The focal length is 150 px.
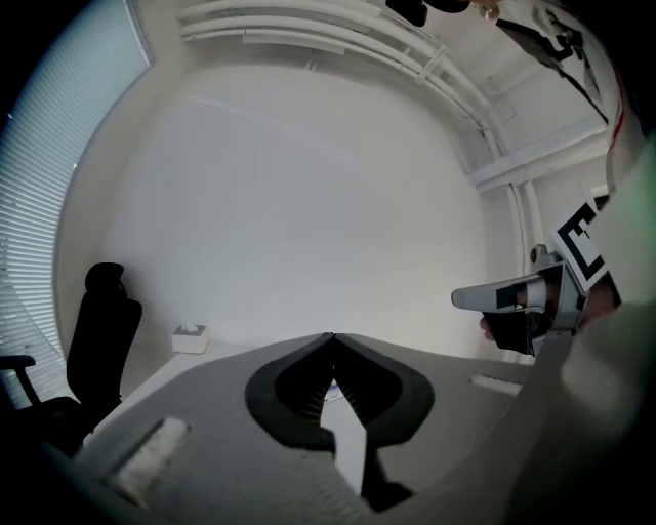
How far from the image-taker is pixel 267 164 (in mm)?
610

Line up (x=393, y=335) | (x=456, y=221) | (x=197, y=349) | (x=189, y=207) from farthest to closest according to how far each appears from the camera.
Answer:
(x=456, y=221)
(x=393, y=335)
(x=189, y=207)
(x=197, y=349)

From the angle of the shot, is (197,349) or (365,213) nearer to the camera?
(197,349)

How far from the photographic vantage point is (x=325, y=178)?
2.226 feet

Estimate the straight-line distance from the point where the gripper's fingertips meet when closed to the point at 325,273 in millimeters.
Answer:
538

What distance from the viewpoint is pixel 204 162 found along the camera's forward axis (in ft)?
1.74

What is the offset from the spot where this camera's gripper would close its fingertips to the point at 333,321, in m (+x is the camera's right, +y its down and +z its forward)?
(0.013, 0.215, 0.531)

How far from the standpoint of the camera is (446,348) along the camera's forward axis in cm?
83.9

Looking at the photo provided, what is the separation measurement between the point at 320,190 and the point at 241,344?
0.74m

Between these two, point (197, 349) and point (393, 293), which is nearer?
point (197, 349)

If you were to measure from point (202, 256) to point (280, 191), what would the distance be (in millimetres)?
423

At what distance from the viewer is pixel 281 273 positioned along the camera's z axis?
600 millimetres

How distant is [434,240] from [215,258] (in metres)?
1.15

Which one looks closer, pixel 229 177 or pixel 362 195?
pixel 229 177

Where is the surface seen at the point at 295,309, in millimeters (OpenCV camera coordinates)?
(-134, 202, 604)

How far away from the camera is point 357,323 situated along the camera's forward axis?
669mm

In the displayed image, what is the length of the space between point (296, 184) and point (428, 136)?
1236 millimetres

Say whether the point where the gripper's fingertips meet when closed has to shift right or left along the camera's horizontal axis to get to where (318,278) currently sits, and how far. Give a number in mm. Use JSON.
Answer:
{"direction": "left", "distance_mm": 52}

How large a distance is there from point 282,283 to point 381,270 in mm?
461

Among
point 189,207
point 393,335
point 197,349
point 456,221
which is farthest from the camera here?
point 456,221

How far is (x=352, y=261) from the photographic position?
0.68 m

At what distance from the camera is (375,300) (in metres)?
0.70

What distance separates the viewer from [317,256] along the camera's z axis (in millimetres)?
644

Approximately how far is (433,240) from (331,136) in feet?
2.75

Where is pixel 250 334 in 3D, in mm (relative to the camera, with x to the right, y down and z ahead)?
(-315, 303, 548)

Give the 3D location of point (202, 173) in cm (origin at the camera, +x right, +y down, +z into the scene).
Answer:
(-56.8, -38.7, 52.7)

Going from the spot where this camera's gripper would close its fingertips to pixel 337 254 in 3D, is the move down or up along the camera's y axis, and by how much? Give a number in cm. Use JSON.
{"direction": "up", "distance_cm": 7.4}
